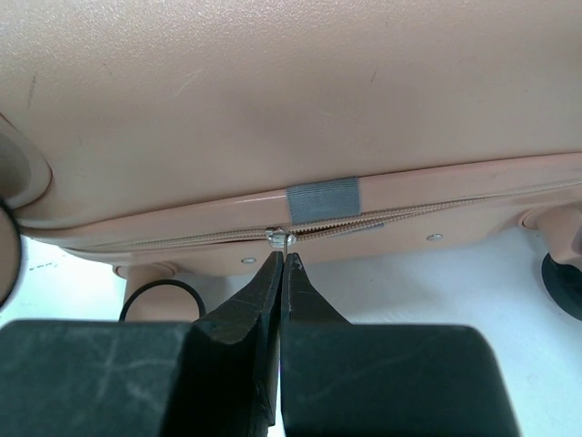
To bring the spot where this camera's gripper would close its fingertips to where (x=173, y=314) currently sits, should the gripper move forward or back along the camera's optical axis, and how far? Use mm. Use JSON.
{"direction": "forward", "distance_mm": 89}

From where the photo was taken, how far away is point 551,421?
21.2cm

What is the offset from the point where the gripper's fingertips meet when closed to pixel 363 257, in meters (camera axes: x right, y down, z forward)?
(0.056, 0.013, 0.130)

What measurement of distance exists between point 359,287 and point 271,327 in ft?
0.674

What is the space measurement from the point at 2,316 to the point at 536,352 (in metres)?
0.420

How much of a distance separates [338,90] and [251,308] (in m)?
0.073

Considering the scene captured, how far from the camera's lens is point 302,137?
0.425 ft

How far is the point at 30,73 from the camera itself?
106 millimetres

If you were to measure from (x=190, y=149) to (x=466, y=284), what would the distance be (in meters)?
0.225

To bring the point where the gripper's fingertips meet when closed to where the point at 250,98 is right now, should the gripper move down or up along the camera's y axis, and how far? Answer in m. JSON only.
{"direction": "up", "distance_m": 0.057}

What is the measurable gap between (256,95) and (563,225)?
22.5 centimetres

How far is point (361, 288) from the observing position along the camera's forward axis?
0.886ft

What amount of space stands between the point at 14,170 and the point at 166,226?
60 mm

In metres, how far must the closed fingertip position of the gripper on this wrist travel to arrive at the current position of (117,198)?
0.077

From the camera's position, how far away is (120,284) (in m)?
0.303

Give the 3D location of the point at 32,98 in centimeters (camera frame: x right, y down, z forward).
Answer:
(-8.5, -3.7, 11.2)

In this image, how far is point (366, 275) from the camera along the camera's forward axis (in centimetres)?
27.5

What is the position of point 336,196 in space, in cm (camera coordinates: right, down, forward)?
(1.6, -0.8, 15.4)

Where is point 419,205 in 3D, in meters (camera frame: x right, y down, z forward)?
(0.058, -0.005, 0.172)

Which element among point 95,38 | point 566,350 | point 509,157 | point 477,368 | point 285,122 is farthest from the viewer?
point 566,350

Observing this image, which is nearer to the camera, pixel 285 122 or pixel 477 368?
pixel 477 368

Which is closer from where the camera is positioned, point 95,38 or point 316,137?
point 95,38

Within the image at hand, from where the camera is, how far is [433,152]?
14.6 centimetres

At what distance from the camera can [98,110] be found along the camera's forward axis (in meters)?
0.116

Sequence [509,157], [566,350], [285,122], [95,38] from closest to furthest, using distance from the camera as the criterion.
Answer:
[95,38] → [285,122] → [509,157] → [566,350]

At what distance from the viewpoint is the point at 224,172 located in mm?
142
